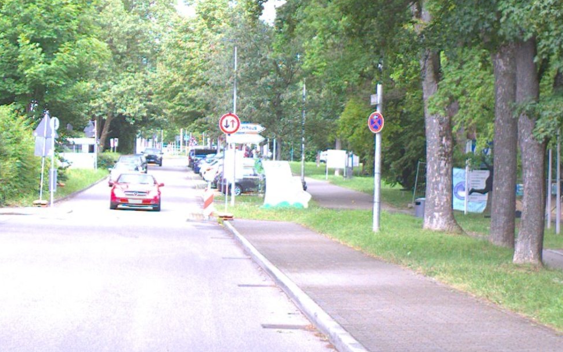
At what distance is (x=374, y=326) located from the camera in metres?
18.2

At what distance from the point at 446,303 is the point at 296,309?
1.67 meters

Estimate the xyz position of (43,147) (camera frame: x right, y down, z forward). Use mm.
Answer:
(-7871, -920, 65481)

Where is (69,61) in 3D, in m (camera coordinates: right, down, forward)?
(-8.29, -4.45, 77.65)

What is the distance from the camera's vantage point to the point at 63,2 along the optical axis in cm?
7774

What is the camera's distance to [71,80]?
76.8 metres

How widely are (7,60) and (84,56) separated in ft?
10.4

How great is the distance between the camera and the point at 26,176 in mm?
62818

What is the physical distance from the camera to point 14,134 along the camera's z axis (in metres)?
60.8

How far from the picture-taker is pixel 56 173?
69.6 m

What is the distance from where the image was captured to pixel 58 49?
76668 mm

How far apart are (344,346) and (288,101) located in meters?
54.9

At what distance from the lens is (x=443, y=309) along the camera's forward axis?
806 inches

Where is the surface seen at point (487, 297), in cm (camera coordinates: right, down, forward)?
(229, 134, 2223)

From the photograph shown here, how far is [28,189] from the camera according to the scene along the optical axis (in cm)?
6299

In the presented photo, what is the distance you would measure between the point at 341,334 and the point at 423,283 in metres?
6.57
